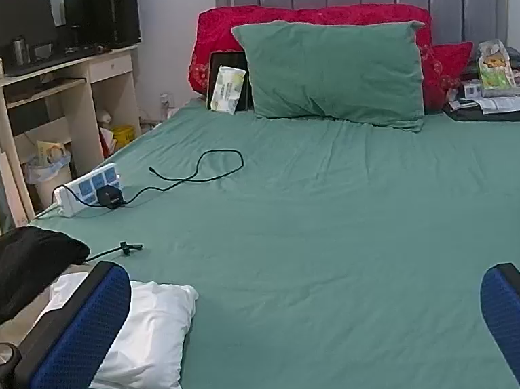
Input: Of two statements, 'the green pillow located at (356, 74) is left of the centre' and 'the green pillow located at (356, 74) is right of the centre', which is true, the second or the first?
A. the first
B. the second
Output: B. the second
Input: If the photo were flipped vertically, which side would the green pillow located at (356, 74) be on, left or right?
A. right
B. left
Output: A. right
